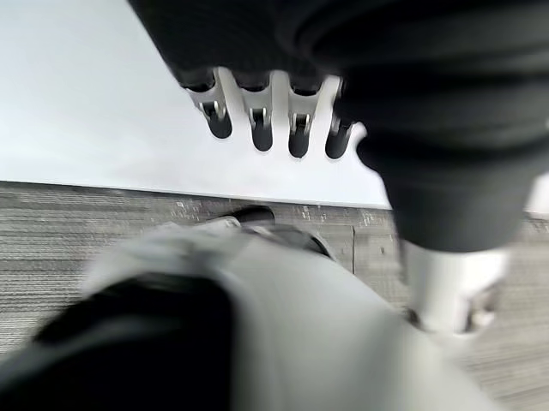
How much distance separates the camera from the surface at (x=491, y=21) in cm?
The camera is 4.1 centimeters from the surface at (x=491, y=21).
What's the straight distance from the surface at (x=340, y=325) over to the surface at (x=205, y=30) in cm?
Best guess: 14.0 centimeters.
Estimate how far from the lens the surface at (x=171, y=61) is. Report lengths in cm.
The depth is 6.8 centimeters.
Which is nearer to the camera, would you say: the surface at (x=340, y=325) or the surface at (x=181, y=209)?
The surface at (x=340, y=325) is nearer.
